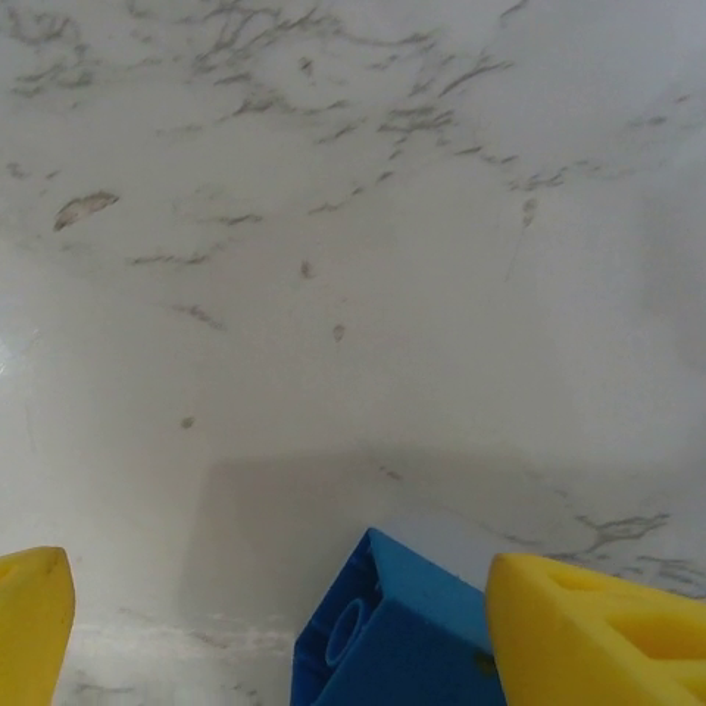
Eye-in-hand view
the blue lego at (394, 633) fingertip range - 2 cm
